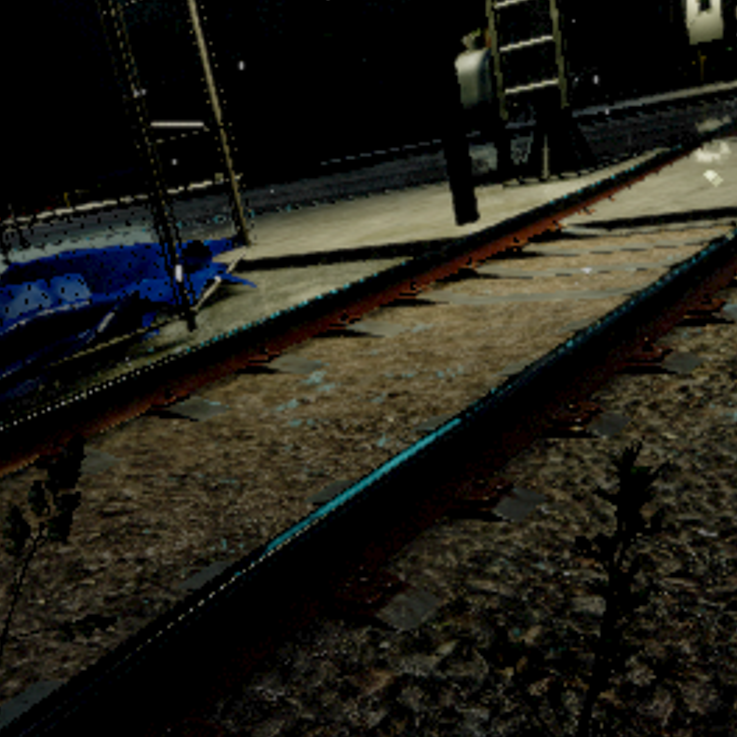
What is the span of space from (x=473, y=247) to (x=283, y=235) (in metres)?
5.19

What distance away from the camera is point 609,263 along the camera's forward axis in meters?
6.05

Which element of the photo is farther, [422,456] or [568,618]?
[422,456]

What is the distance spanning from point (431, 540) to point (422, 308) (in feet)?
11.1

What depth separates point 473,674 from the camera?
1.81 metres

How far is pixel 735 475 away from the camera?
2559 mm

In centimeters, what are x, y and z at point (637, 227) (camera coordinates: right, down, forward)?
(215, -111, 732)

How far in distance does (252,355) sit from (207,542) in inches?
88.3

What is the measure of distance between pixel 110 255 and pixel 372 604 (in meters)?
8.45

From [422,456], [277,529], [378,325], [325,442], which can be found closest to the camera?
[422,456]

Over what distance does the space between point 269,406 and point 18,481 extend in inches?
44.5

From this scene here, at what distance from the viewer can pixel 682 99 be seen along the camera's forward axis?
26633 millimetres

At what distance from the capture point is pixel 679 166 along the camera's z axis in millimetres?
10083

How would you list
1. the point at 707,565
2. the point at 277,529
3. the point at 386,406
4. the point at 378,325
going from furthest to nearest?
the point at 378,325 → the point at 386,406 → the point at 277,529 → the point at 707,565

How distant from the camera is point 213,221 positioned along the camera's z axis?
54.8 feet

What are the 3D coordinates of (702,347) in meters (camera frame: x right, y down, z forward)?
(1.34, -0.07, 3.65)

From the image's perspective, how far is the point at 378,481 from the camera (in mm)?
2332

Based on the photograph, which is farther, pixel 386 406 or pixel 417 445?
pixel 386 406

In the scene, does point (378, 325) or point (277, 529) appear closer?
point (277, 529)

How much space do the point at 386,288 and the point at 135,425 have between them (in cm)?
225

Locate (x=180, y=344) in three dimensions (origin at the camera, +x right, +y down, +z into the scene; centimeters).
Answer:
(-142, -16, 672)

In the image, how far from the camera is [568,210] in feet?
26.6

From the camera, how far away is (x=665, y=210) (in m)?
7.27
